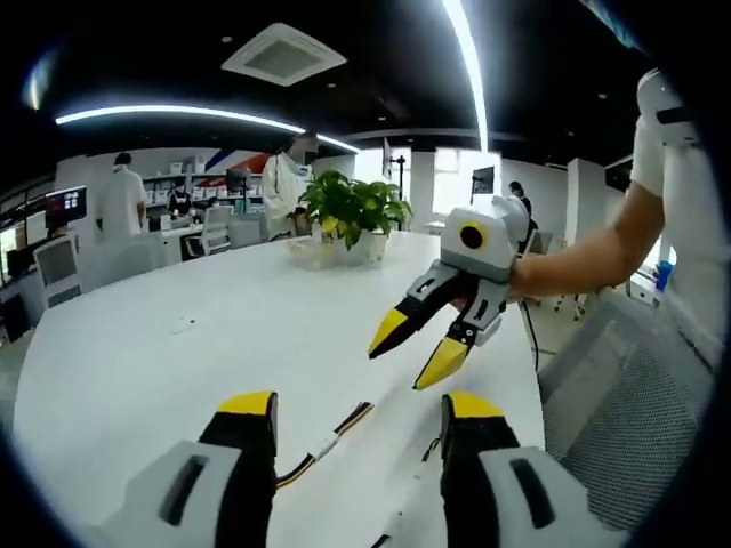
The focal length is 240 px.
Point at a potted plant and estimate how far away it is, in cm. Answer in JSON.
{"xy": [356, 211], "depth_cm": 73.6}
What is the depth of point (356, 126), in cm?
430.8
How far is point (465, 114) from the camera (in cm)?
322.2
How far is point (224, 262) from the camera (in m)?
0.863
